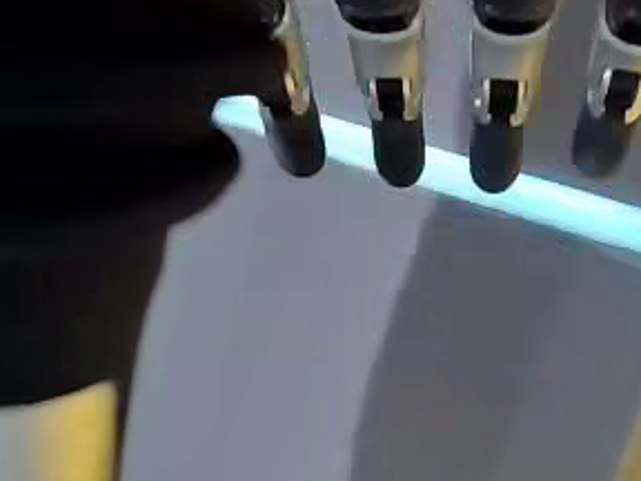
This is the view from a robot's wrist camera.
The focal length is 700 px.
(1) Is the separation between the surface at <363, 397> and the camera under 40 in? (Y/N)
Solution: Y
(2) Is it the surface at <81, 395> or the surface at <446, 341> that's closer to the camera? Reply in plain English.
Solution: The surface at <81, 395> is closest.
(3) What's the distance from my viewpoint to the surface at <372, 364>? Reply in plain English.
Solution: Around 29.4 in.
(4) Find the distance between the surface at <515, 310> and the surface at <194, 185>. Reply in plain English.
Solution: Close to 26.9 in.
